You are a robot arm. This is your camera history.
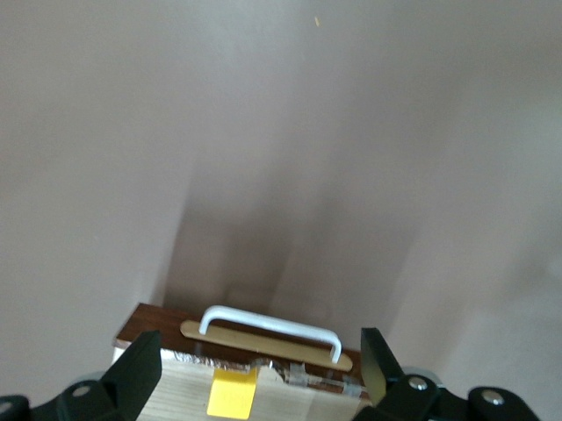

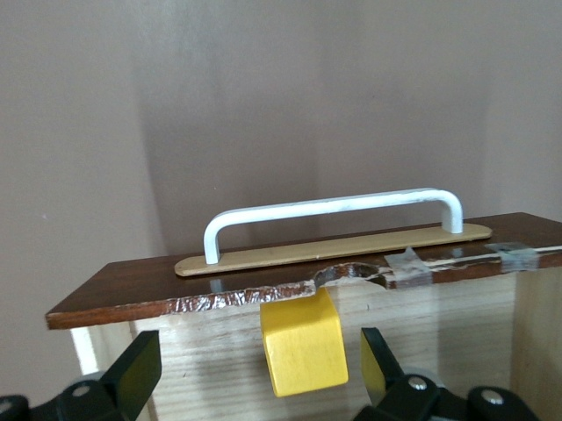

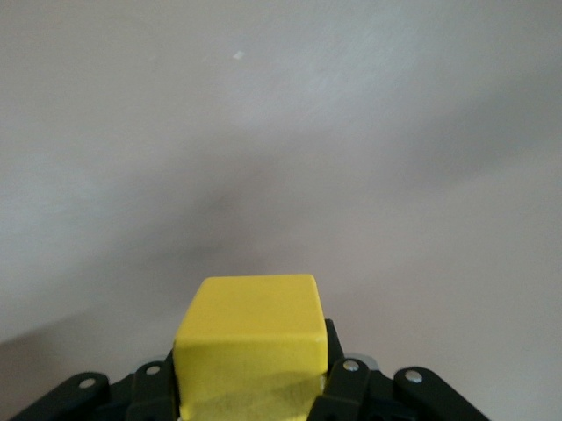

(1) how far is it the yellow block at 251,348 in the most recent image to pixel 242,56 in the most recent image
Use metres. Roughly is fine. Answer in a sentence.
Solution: My estimate is 0.27 m.
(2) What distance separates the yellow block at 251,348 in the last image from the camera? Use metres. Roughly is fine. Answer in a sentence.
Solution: I'd estimate 0.10 m.
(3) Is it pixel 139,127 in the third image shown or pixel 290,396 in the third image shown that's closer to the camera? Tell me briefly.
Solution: pixel 290,396 in the third image shown
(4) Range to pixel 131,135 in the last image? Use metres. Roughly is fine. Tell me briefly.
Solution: Depth: 0.32 m.
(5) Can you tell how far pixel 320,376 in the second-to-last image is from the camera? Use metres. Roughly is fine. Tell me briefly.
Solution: Maybe 0.20 m.
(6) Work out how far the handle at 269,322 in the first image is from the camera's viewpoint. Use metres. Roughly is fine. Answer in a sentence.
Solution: It's roughly 0.39 m from the lens.
